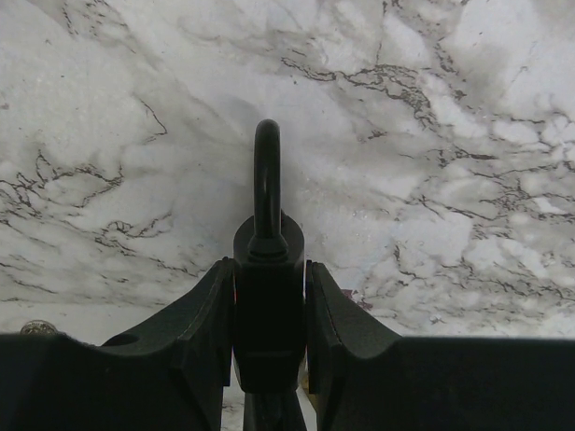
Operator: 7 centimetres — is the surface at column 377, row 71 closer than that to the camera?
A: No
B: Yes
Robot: A
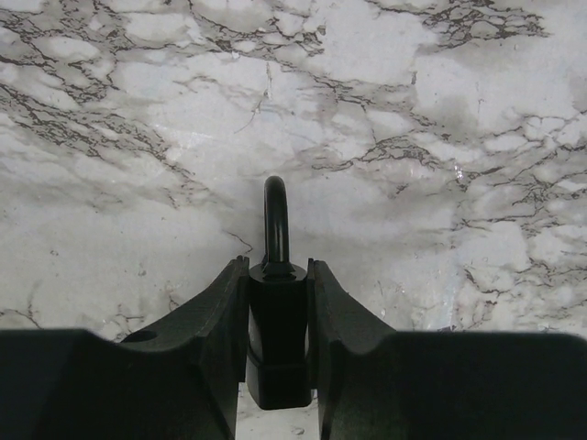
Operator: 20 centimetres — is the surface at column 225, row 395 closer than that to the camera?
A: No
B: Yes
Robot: B
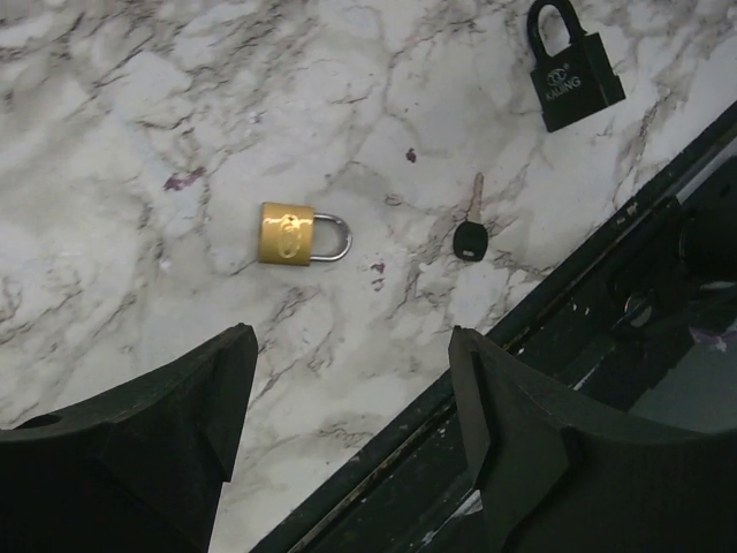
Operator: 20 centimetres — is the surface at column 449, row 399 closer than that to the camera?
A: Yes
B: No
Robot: B
